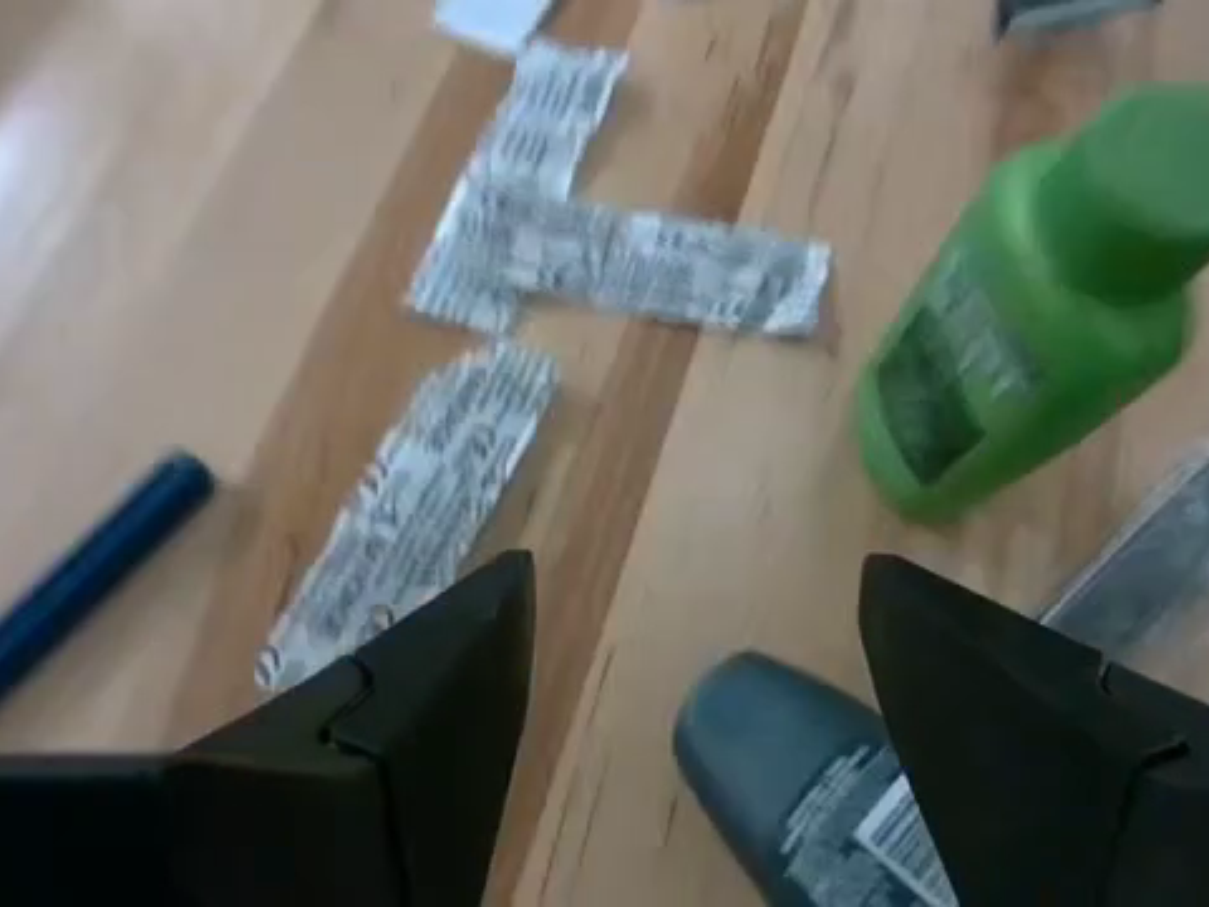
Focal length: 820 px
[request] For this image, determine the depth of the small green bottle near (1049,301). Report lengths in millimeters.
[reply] 110 mm.
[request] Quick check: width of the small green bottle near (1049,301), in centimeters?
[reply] 3.7 cm.
